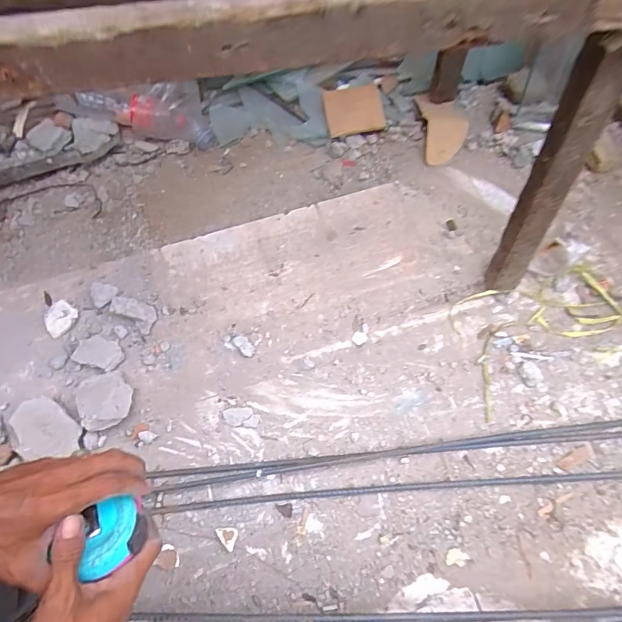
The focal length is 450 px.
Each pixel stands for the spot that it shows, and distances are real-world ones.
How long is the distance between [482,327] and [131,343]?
779 millimetres

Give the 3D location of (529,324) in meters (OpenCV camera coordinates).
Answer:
(0.483, 0.029, 0.993)

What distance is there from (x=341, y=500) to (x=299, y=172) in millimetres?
809

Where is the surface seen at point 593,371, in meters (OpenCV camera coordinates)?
(0.597, 0.128, 0.952)

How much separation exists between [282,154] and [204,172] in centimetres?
21.4

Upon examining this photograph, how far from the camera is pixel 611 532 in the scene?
0.834m

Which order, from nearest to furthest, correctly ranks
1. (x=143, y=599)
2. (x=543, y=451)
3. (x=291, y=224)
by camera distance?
(x=143, y=599) → (x=543, y=451) → (x=291, y=224)

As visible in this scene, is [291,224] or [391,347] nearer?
[391,347]

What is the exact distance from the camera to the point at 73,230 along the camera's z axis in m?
1.129

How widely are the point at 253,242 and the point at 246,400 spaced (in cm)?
39.1

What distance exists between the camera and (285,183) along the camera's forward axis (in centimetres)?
118.0

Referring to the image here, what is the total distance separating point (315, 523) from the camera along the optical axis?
0.846m

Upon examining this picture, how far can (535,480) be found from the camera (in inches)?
34.05

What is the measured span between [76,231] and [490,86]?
1203 millimetres

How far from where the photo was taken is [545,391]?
0.936 metres

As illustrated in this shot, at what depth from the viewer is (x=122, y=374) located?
96.4 centimetres

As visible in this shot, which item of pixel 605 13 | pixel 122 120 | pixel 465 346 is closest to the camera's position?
pixel 605 13

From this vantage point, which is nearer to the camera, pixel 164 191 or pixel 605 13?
pixel 605 13

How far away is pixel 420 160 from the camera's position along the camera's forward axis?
3.897 ft

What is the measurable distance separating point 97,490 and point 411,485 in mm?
653

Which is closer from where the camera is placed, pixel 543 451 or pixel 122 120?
pixel 543 451

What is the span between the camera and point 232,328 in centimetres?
100.5

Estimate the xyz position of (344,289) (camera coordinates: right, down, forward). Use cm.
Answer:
(7.8, -4.9, 103.5)
